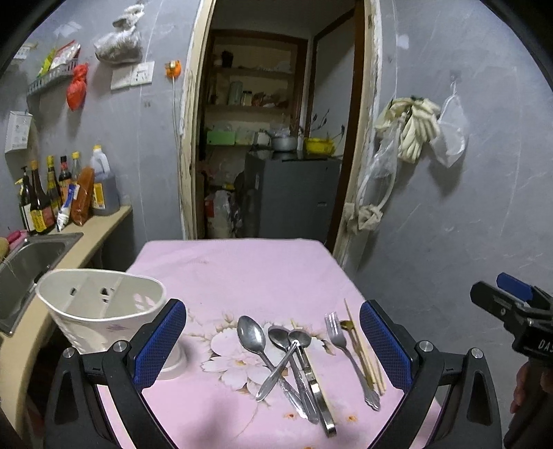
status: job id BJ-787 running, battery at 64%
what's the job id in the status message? the job id is BJ-787.
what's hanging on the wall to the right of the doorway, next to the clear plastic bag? a pair of gloves
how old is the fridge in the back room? can't tell from the photo
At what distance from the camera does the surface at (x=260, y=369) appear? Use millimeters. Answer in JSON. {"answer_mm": 240}
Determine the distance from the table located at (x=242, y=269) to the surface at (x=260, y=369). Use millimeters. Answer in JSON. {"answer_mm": 219}
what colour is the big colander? white
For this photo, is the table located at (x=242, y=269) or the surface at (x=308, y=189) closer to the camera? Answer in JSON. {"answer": "table located at (x=242, y=269)"}
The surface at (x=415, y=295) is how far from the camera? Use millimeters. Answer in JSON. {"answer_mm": 679}
